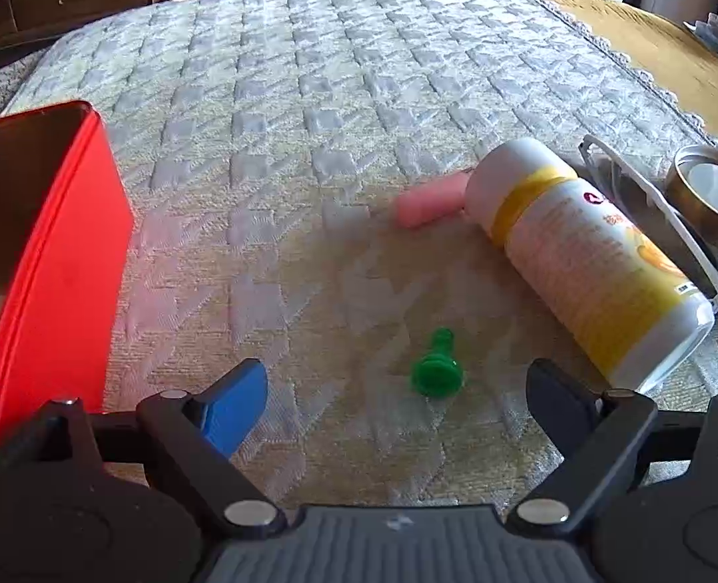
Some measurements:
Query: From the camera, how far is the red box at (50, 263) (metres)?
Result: About 0.133 metres.
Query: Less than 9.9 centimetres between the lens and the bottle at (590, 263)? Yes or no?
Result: No.
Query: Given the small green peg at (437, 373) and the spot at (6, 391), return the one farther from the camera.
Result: The small green peg at (437, 373).
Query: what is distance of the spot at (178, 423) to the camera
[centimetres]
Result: About 8.9 centimetres.
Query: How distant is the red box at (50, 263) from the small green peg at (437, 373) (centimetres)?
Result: About 12.8 centimetres.
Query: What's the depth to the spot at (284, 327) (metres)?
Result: About 0.184 metres.
